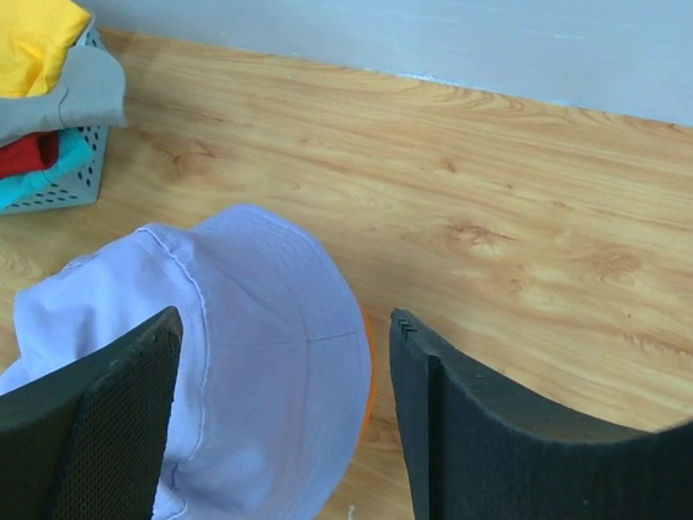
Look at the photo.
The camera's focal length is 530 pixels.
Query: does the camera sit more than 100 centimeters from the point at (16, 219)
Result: No
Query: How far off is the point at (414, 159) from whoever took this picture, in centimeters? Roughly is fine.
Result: 51 centimeters.
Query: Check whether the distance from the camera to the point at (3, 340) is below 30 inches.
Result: Yes
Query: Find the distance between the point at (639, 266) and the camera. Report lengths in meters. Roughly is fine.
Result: Looks like 0.44 meters.
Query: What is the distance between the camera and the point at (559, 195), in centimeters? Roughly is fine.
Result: 48 centimeters from the camera.
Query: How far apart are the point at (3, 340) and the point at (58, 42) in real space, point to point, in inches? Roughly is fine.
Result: It's about 13 inches.
